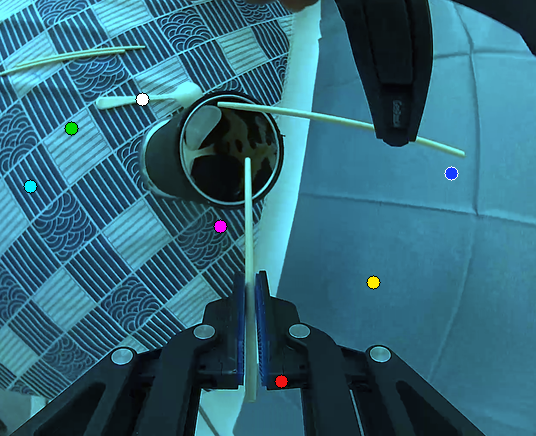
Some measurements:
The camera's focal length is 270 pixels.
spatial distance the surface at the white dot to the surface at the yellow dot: 0.384 m
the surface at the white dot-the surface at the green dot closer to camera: the surface at the green dot
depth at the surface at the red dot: 0.066 m
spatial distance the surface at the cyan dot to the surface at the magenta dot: 0.281 m
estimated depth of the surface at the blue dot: 0.246 m
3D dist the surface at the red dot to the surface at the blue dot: 0.290 m
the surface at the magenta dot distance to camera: 0.393 m
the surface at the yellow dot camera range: 0.313 m
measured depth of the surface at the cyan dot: 0.229 m
